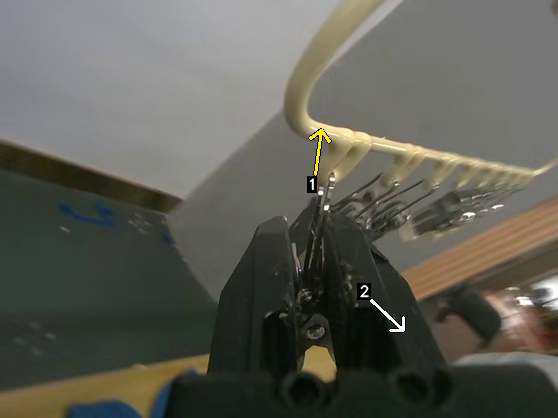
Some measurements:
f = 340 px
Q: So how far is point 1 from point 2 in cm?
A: 4.9 cm
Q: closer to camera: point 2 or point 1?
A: point 2
